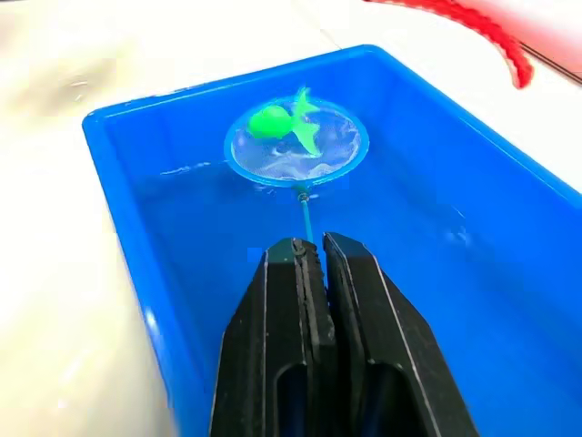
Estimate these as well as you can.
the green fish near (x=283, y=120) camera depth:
18.5 centimetres.
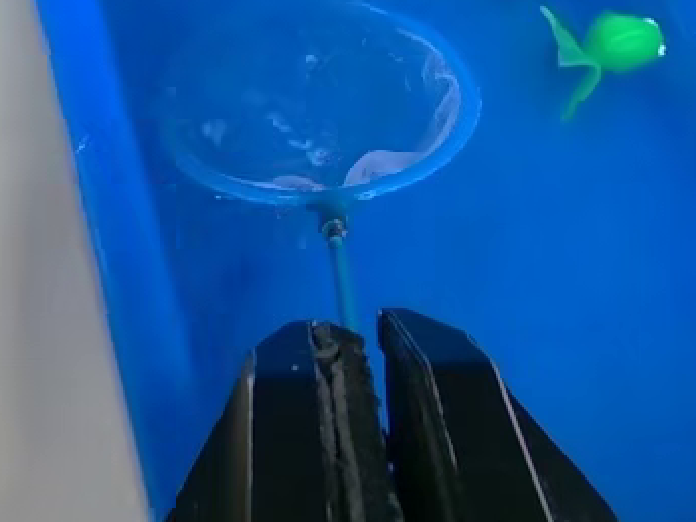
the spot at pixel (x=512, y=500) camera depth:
6.3 centimetres.
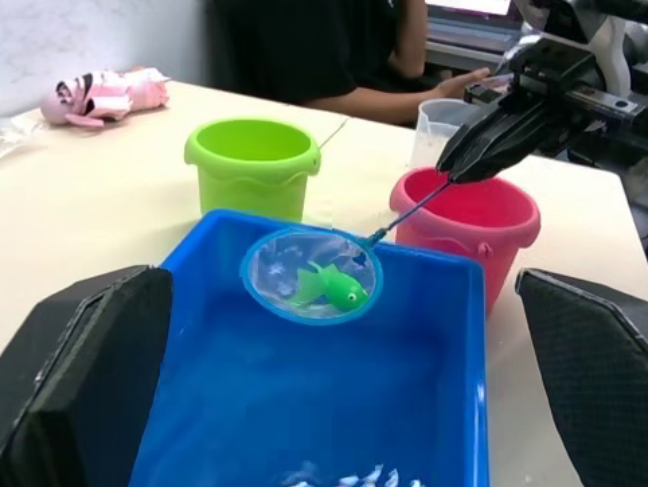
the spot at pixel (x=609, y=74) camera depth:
30.3 centimetres.
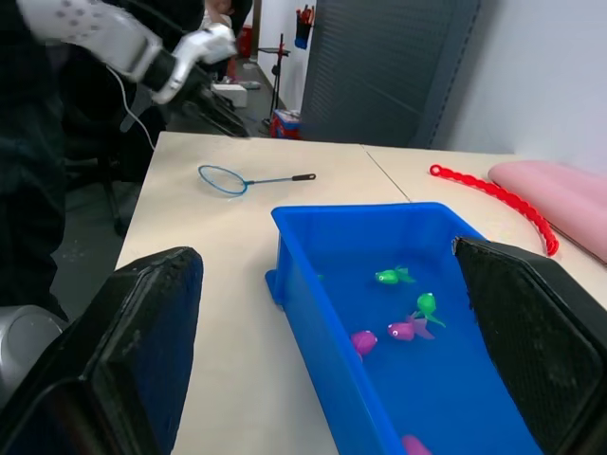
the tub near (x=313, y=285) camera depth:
24.8 centimetres.
